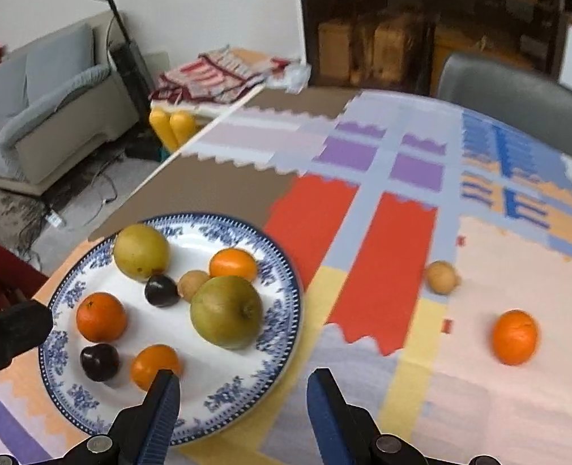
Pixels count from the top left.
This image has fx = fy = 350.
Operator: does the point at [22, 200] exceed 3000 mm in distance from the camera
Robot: No.
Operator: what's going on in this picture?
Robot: a gripper is reaching over a table where several fruits sit on a patterned plate and a couple more lie off to the right.
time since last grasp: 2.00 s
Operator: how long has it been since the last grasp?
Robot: 2.00 s
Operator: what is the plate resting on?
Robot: a table with a colorful patterned cover
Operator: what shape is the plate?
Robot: the plate is round.
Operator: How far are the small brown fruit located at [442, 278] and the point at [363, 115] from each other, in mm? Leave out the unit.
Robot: 319
